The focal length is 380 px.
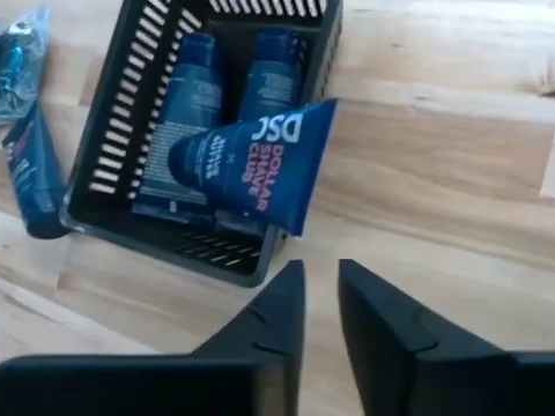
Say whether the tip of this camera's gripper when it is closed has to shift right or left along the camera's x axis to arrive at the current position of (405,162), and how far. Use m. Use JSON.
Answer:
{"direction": "right", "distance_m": 0.048}

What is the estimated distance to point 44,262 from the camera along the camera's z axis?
259 millimetres

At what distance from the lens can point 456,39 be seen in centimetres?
18.2

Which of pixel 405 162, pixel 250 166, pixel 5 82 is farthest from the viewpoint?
pixel 5 82

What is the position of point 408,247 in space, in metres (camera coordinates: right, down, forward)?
(0.063, 0.019, 0.177)

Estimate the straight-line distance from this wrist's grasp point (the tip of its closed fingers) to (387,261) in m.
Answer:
0.08

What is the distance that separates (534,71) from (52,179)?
278 mm

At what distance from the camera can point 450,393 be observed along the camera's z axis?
0.05m

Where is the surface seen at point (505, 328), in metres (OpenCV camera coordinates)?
(0.099, 0.053, 0.158)

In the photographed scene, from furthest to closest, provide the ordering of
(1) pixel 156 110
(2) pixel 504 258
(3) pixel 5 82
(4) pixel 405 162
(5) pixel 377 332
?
(3) pixel 5 82, (1) pixel 156 110, (4) pixel 405 162, (2) pixel 504 258, (5) pixel 377 332

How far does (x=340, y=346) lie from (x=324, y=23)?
0.478 ft

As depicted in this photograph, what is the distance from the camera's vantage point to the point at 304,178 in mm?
124

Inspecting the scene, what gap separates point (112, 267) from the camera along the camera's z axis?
0.782ft

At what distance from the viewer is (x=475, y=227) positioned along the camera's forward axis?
0.17 m

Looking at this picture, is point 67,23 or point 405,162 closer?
point 405,162

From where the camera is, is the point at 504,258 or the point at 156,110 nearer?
the point at 504,258

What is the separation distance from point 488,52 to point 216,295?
0.611 ft

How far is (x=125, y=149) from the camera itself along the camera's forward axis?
203 millimetres

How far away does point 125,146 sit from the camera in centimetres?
20.3

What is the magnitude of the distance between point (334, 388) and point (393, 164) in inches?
4.47

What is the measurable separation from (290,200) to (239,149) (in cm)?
3.4

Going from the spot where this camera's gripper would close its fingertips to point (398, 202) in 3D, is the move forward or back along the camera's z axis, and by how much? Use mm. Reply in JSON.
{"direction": "forward", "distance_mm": 72}

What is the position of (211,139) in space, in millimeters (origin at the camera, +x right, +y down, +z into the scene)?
(-28, -29, 161)

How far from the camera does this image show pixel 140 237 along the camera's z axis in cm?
17.0

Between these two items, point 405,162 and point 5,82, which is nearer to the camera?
point 405,162

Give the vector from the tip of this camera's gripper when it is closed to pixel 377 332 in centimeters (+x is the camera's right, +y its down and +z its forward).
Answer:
(0.5, 0.5, -3.8)

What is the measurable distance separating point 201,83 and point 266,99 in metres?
0.04
